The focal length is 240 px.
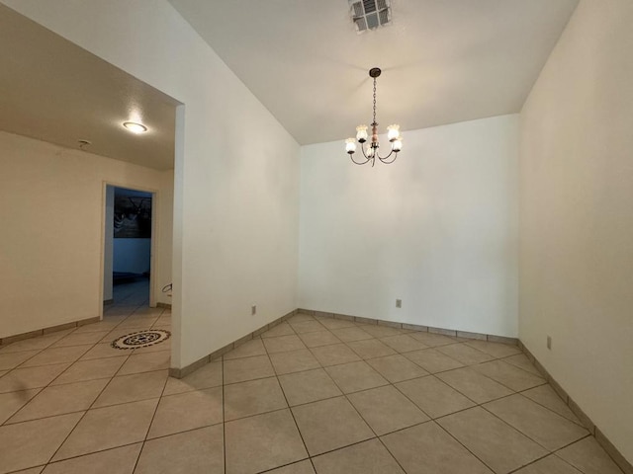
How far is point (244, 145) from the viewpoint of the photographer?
2947 mm

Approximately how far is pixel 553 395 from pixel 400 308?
1785 millimetres

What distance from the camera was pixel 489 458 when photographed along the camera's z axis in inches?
54.4

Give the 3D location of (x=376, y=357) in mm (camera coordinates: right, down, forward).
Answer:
(651, 1318, 2650)

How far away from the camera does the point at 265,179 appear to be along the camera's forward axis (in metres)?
3.37

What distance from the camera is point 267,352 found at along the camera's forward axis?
275cm

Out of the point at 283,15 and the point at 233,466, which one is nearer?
the point at 233,466

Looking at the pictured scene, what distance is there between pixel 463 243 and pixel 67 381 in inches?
175

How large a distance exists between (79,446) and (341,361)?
6.54 feet

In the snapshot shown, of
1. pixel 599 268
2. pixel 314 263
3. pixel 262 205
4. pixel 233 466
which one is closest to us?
pixel 233 466

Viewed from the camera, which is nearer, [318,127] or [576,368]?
[576,368]

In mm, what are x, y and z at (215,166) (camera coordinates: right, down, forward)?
(-1032, -720, 2480)

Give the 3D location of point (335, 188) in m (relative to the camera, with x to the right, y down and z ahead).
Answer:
(0.32, -0.82, 4.07)

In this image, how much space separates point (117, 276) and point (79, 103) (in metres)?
6.36

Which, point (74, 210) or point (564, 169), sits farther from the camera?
point (74, 210)

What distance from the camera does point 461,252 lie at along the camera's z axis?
3320mm

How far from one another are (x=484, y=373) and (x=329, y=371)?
58.6 inches

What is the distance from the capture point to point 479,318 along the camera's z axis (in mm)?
3234

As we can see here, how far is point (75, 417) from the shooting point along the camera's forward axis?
1648mm

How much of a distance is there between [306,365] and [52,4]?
123 inches

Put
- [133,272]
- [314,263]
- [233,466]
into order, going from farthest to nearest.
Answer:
1. [133,272]
2. [314,263]
3. [233,466]

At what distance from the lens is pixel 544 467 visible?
1340 millimetres

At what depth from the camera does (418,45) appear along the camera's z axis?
223 cm
